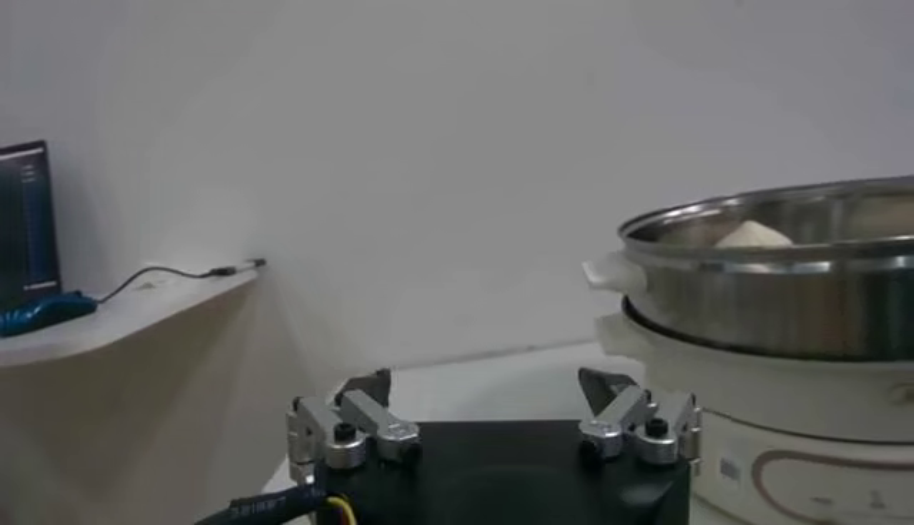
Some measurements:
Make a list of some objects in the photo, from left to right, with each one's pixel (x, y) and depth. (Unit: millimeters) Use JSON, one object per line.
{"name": "black monitor", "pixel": [29, 254], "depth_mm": 742}
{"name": "blue device", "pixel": [52, 310], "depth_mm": 535}
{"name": "white electric cooker", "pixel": [784, 441], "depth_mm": 305}
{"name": "metal steamer pot", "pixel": [844, 290], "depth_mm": 268}

